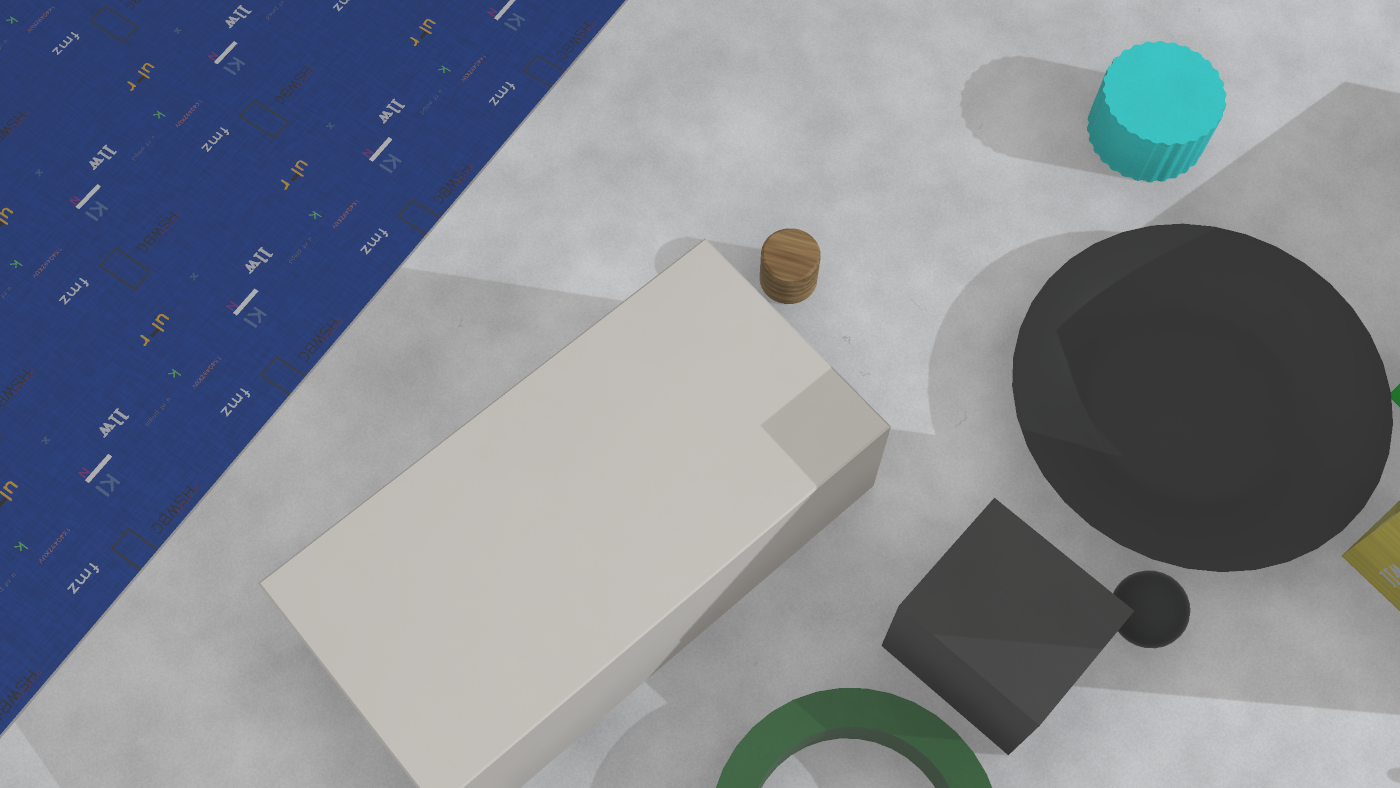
Which one's nearer, the box at pixel [581, 528] or the cylinder at pixel [789, 266]?
(A) the cylinder (B) the box
Answer: (B)
Depth reading at the cap at pixel [1156, 111]?
(A) 35 centimeters (B) 65 centimeters
Answer: (B)
Guess how far the ball at pixel [1153, 609] is from the lens.
(A) 57 centimeters (B) 263 centimeters (C) 27 centimeters (D) 123 centimeters
Answer: (A)
What's the range from the camera to the spot at pixel [373, 675]?
(A) 53 centimeters (B) 33 centimeters (C) 21 centimeters
Answer: (A)
In the actual world, the cap at pixel [1156, 111] is how far from the ball at pixel [1153, 609]?
(A) 7 centimeters (B) 22 centimeters (C) 12 centimeters
Answer: (B)
So which is further, the spot at pixel [193, 150] or the spot at pixel [1065, 475]?
(A) the spot at pixel [1065, 475] (B) the spot at pixel [193, 150]
Answer: (B)
